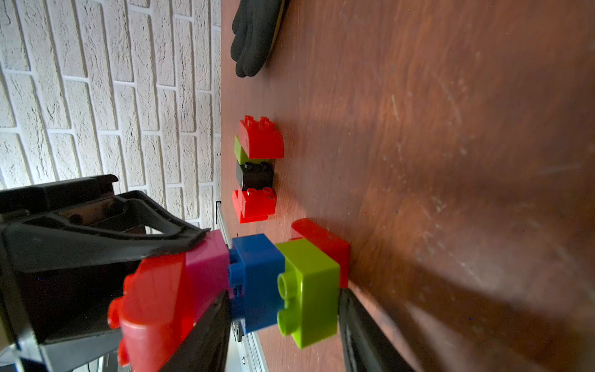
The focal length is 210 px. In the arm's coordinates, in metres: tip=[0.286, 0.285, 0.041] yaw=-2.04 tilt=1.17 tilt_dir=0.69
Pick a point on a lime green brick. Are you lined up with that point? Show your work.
Lime green brick: pixel (308, 281)
Spot straight below the gripper: (288, 301)
Offset right in the image ≈ 0.010 m
Offset up in the image ≈ 0.013 m
Image right, in the arm's axes = (cos(yaw), sin(yaw)) = (cos(-2.04), sin(-2.04)) = (-0.452, -0.892)
Image up, in the arm's axes = (-sin(yaw), cos(yaw)) = (0.892, -0.452)
Move = offset right × image right + offset up × image up = 0.010 × (-0.452, -0.892) + 0.013 × (0.892, -0.452) = (0.007, -0.015) m
New position = tip + move = (0.286, 0.285) + (0.007, -0.015) = (0.293, 0.270) m
Length of the move = √(0.007² + (-0.015)²) = 0.017 m
Lined up (within 0.02 m)? 0.017 < 0.02, so yes
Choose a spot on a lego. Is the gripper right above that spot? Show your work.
Lego: pixel (257, 259)
Spot straight below the gripper: (288, 301)
Offset right in the image ≈ -0.010 m
Offset up in the image ≈ 0.017 m
Image right, in the arm's axes = (cos(yaw), sin(yaw)) = (cos(-2.04), sin(-2.04)) = (-0.452, -0.892)
Image up, in the arm's axes = (-sin(yaw), cos(yaw)) = (0.892, -0.452)
Move = offset right × image right + offset up × image up = -0.010 × (-0.452, -0.892) + 0.017 × (0.892, -0.452) = (0.020, 0.001) m
New position = tip + move = (0.286, 0.285) + (0.020, 0.001) = (0.306, 0.286) m
Length of the move = √(0.020² + 0.001²) = 0.02002 m
Lined up (within 0.02 m)? 0.02002 ≥ 0.02, so no
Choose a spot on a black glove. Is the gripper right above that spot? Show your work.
Black glove: pixel (257, 21)
Spot straight below the gripper: (288, 301)
Offset right in the image ≈ -0.087 m
Offset up in the image ≈ 0.163 m
Image right, in the arm's axes = (cos(yaw), sin(yaw)) = (cos(-2.04), sin(-2.04)) = (-0.452, -0.892)
Image up, in the arm's axes = (-sin(yaw), cos(yaw)) = (0.892, -0.452)
Move = offset right × image right + offset up × image up = -0.087 × (-0.452, -0.892) + 0.163 × (0.892, -0.452) = (0.185, 0.004) m
New position = tip + move = (0.286, 0.285) + (0.185, 0.004) = (0.471, 0.289) m
Length of the move = √(0.185² + 0.004²) = 0.185 m
Lined up (within 0.02 m)? 0.185 ≥ 0.02, so no
